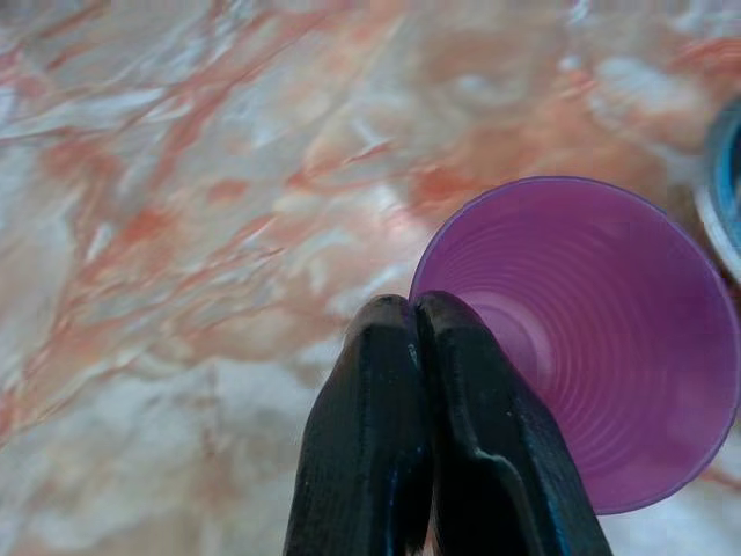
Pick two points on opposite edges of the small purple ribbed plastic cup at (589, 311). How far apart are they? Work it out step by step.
True size ≈ 8.2 cm
Opposite edges: (487, 193), (713, 456)
Size in the image = √((713 - 487)² + (456 - 193)²) = 347 px
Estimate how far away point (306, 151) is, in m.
0.29
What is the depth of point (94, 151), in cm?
34.1
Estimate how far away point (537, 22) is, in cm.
30.8
